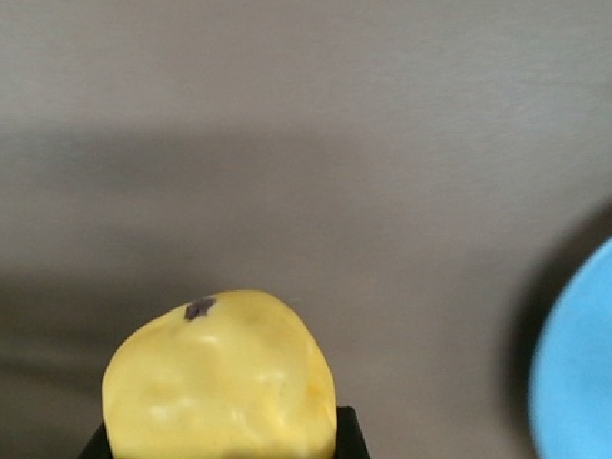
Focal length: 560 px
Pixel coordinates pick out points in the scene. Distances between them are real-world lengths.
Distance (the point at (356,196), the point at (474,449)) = 14.3 cm
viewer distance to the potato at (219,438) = 12.2 cm
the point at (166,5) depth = 25.8 cm
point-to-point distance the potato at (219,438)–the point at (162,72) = 19.5 cm
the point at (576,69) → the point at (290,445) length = 21.4 cm
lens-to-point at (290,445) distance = 12.6 cm
